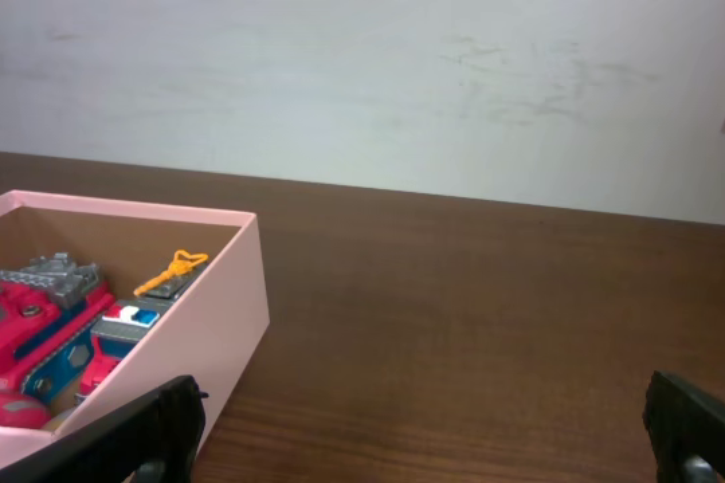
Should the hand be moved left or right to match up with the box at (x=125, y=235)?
left
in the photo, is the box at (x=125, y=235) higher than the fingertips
yes
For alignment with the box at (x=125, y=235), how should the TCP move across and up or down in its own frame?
21.9 cm to the left; 6.2 cm down
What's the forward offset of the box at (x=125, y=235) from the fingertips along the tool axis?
approximately 22.7 cm
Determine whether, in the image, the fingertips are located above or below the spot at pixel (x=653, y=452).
above
